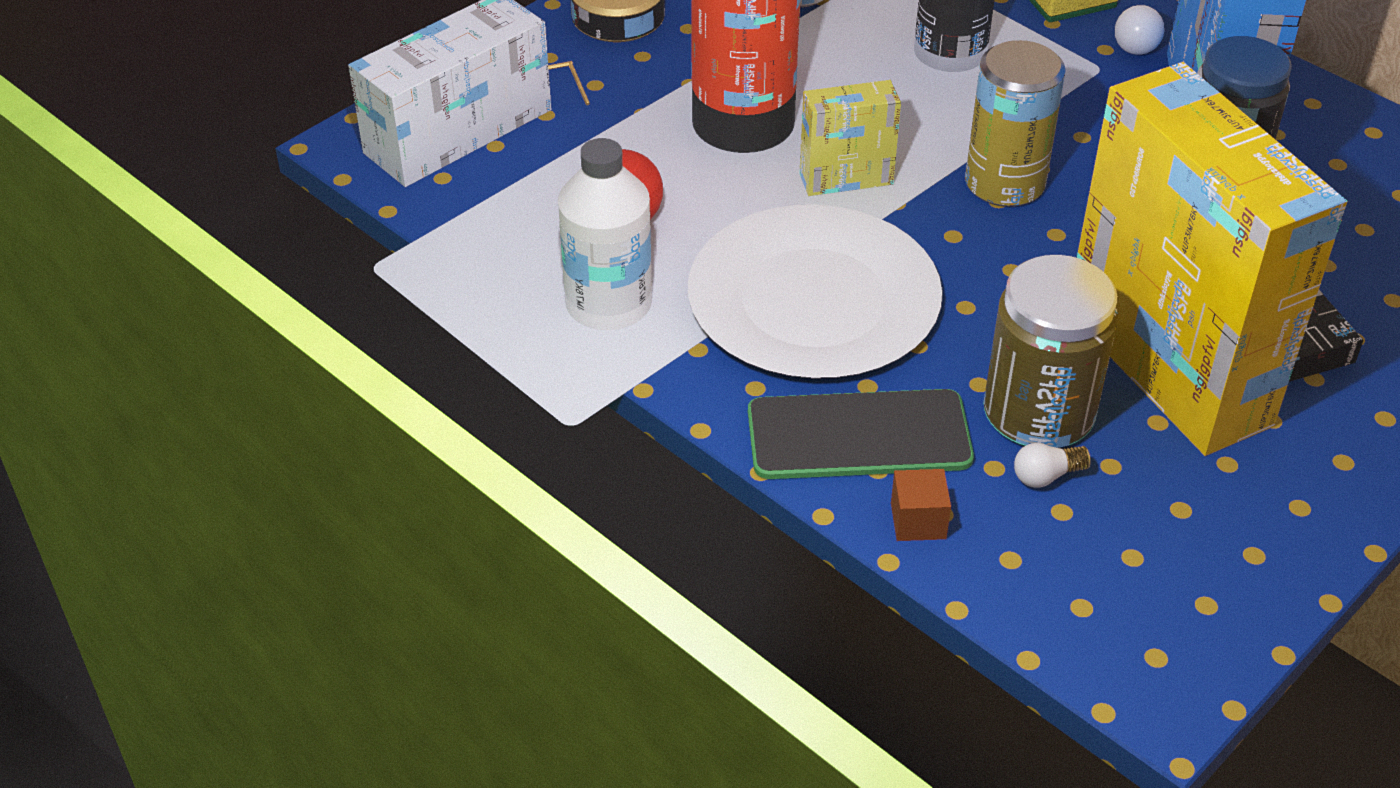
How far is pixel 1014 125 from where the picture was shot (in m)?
1.446

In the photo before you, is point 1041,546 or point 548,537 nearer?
point 548,537

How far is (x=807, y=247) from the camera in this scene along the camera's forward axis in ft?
4.818

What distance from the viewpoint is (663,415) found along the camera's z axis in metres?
1.349

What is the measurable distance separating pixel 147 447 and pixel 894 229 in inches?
23.53

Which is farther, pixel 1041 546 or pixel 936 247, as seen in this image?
pixel 936 247

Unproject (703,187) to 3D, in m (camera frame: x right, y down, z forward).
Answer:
(0.003, -0.170, 1.527)

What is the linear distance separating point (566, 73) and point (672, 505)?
0.717 meters

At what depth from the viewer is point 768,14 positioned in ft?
4.797

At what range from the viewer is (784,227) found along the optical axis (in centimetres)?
147.5

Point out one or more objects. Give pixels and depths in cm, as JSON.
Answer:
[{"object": "can", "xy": [1014, 122], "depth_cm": 144.4}, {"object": "bottle", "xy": [605, 240], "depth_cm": 134.5}]

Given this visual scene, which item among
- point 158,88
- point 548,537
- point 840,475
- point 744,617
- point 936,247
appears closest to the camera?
point 548,537

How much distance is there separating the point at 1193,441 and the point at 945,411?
0.177 metres

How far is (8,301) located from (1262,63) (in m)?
0.921

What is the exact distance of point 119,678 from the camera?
1662mm

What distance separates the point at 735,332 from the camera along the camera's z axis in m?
1.392

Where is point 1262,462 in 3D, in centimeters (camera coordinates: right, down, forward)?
(39.9, 4.9, 131.6)

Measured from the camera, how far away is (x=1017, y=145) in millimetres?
1459
